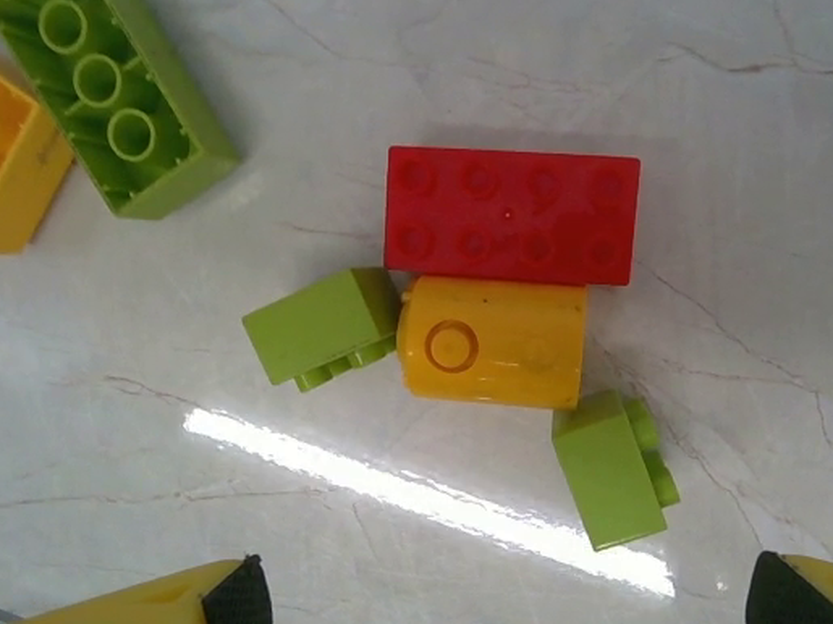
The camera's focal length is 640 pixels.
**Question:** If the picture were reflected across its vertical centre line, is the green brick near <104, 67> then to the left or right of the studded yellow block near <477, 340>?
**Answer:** right

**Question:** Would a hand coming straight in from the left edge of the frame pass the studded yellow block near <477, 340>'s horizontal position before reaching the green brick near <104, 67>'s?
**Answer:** no

